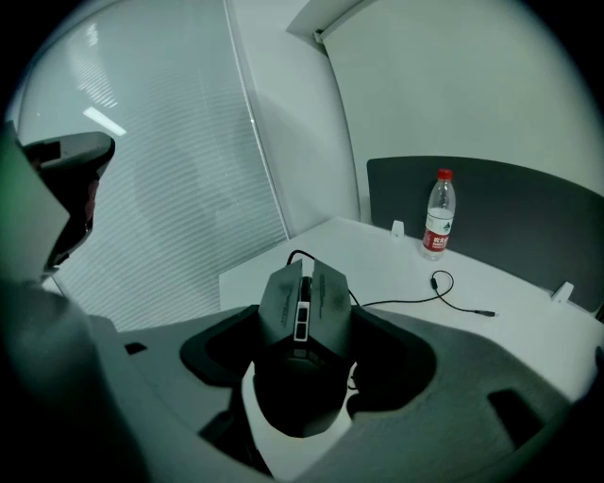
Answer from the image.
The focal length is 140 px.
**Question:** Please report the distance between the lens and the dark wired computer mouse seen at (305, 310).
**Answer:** 9.5cm.

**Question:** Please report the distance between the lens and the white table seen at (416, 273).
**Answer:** 26.4cm.

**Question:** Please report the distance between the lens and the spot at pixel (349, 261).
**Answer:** 36.7cm.

